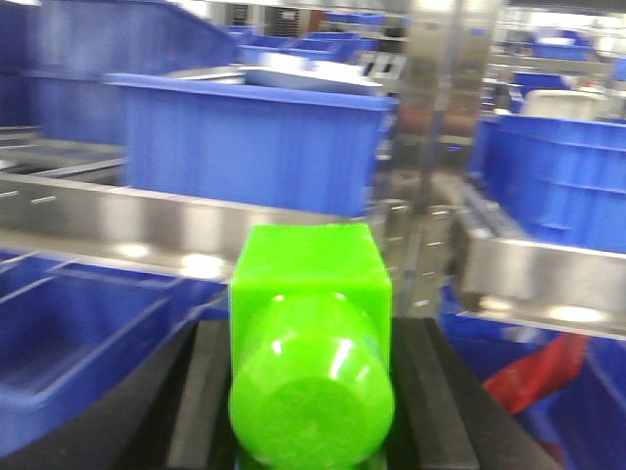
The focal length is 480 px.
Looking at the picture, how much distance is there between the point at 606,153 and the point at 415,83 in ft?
0.844

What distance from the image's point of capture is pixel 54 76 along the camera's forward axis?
3.247ft

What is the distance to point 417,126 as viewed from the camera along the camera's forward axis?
64.3cm

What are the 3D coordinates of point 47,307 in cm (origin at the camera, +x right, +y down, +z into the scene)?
(-54.2, 20.1, 103.0)

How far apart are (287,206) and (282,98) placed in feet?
0.431

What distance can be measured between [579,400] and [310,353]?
115.4 centimetres

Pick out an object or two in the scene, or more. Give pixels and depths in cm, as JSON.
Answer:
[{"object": "steel shelf rail", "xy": [148, 220], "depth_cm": 63.8}, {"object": "green block", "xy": [311, 324], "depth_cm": 8.5}, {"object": "blue bin", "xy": [245, 147], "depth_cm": 63.1}]

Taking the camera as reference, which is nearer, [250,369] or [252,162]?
[250,369]

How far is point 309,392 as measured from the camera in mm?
82

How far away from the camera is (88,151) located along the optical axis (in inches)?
38.81

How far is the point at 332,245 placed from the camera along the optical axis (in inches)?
4.25

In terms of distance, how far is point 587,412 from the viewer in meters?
0.983

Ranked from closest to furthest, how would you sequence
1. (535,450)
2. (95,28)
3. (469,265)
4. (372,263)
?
(535,450)
(372,263)
(469,265)
(95,28)

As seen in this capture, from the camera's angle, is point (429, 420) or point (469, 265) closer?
point (429, 420)

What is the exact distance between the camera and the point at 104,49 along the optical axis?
96.3cm

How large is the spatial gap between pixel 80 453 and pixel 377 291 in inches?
2.14

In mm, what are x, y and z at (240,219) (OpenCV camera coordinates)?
(-75, 8, 580)

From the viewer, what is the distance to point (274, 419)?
0.083m
